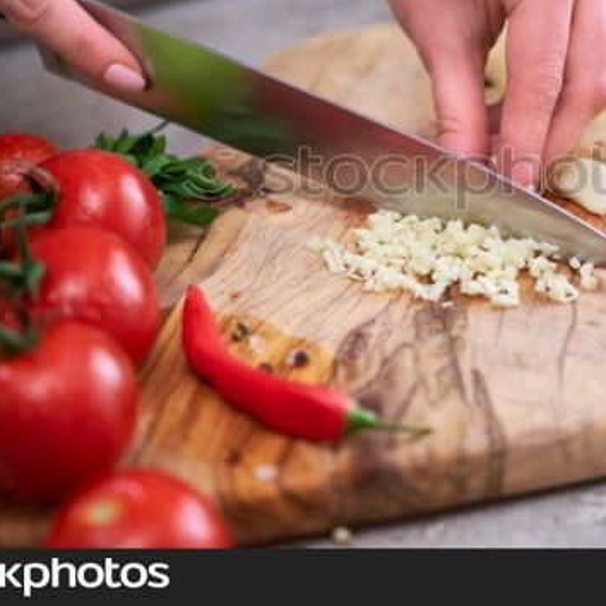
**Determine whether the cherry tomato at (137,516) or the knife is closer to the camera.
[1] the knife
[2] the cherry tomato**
2

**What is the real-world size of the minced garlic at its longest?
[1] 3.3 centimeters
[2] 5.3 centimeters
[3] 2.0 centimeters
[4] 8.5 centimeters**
4

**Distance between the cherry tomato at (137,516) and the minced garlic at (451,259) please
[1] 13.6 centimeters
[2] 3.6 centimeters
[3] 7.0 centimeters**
1

